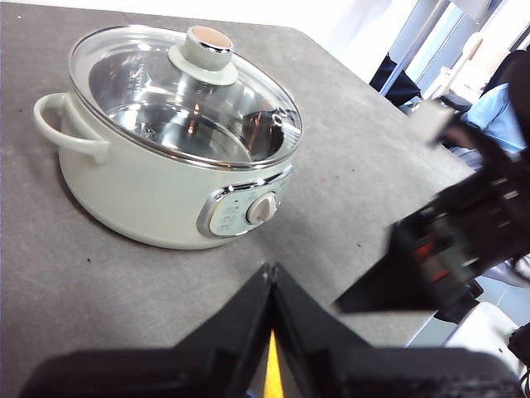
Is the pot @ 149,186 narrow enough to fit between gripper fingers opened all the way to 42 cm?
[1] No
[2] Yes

2

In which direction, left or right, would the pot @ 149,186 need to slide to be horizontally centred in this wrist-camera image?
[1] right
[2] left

1

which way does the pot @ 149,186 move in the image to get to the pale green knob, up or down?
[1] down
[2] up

2

